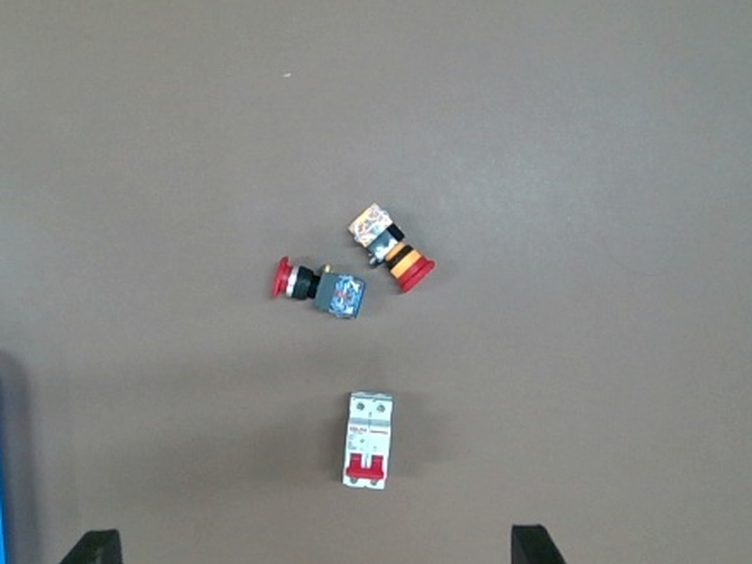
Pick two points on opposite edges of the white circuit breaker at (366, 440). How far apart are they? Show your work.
Physical size: about 3.6 cm
Endpoints: (345, 439), (389, 442)
Size in pixels = sqrt((389 - 345)^2 + (442 - 439)^2) = 44 px
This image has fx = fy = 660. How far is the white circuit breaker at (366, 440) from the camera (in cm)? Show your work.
Distance = focal length * physical size / size in pixels = 660 * 3.6 / 44 = 54.0 cm
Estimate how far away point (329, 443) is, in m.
0.605
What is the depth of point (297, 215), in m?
0.593
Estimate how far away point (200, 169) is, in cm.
59.3
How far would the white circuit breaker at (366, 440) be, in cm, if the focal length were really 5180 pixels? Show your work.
Distance = focal length * physical size / size in pixels = 5180 * 3.6 / 44 = 423.8 cm
